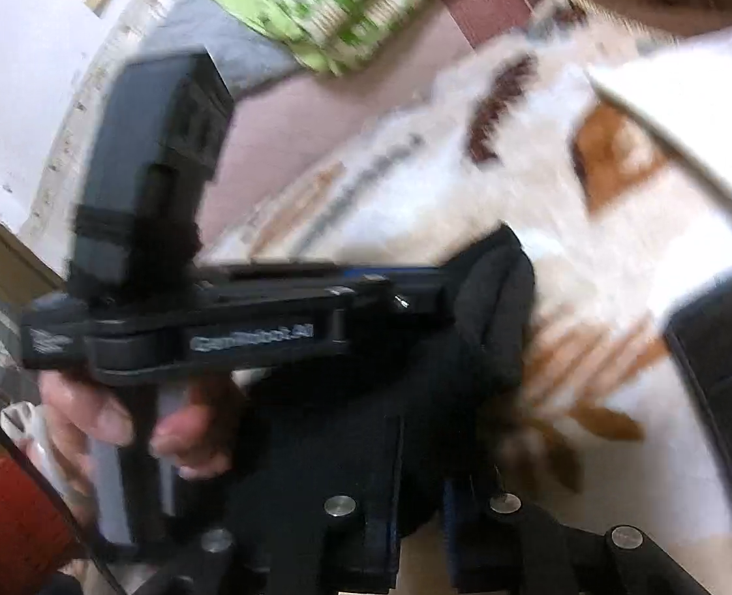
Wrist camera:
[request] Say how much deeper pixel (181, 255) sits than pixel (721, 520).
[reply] 8.4 cm.
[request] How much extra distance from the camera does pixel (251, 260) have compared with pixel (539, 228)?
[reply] 28.8 cm.
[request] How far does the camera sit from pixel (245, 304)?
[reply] 10.1 cm.
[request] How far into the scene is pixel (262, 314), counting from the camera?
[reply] 10.3 cm.
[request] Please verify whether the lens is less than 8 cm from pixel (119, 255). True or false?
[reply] False.
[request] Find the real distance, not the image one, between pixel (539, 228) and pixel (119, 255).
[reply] 17.8 cm.
